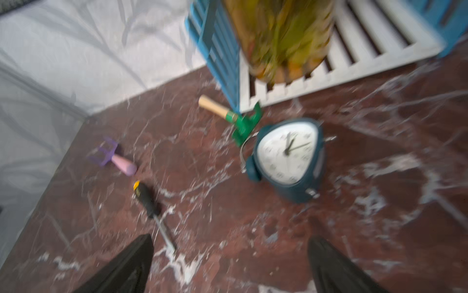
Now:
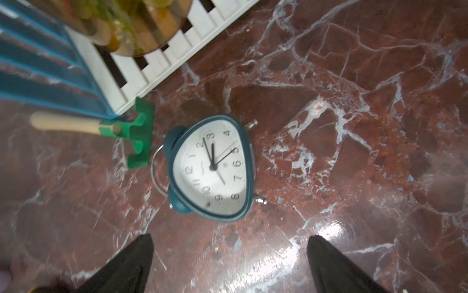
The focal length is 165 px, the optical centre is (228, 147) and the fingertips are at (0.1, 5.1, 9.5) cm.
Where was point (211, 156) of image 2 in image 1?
[288, 146]
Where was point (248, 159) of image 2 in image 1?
[314, 159]
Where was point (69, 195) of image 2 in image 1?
[187, 144]
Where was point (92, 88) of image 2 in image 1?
[236, 93]
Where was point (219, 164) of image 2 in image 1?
[291, 154]
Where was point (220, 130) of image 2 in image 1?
[304, 131]
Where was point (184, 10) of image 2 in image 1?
[311, 68]
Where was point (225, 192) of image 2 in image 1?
[287, 173]
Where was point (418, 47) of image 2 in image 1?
out of view
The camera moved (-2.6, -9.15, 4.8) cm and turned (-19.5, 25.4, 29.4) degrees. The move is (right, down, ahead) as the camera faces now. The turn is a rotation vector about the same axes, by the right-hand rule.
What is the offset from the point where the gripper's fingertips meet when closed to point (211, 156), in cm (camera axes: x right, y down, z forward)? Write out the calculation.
Same point in image 1: (288, 146)
Lens distortion: small
With the camera's turn undone = (288, 146) rotated by (19.5, -25.4, -29.4) degrees = (193, 78)
Parallax in y = 78 − 156 = -78 px
Pixels from centre = 78 − 147 = -69 px
Depth = (focal length × move down − pixels from centre × move ahead) ÷ parallax = (165 × (-9.15) − (-69) × 4.8) ÷ (-78) = (-1509.75 − (-331.2)) ÷ (-78) = -1178.55 ÷ (-78) = 15.1 cm
Right of the camera = (x − centre x) × depth ÷ focal length = (211 − 228) × 15.1 ÷ 165 = -1.6 cm
Down from the camera = (y − centre y) × depth ÷ focal length = (156 − 147) × 15.1 ÷ 165 = 0.8 cm
Offset = (right, down, depth) − fingertips = (-1.6, 0.8, 15.1) − (0.1, 5.1, 9.5) = (-1.7, -4.3, 5.6) cm
Between the fingers? no
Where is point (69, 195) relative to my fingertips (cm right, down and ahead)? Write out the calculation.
Same point in image 1: (187, 144)
Lens distortion: small
With the camera's turn undone = (187, 144) rotated by (19.5, -25.4, -29.4) degrees = (80, 129)
Parallax in y = 129 − 195 = -66 px
Pixels from centre = 129 − 147 = -18 px
Depth = (focal length × move down − pixels from centre × move ahead) ÷ parallax = (165 × (-9.15) − (-18) × 4.8) ÷ (-66) = (-1509.75 − (-86.4)) ÷ (-66) = -1423.35 ÷ (-66) = 21.6 cm
Right of the camera ≈ -20.9 cm
Down from the camera ≈ 5.9 cm
Offset = (right, down, depth) − fingertips = (-20.9, 5.9, 21.6) − (0.1, 5.1, 9.5) = (-21.0, 0.8, 12.1) cm
Between the fingers? no
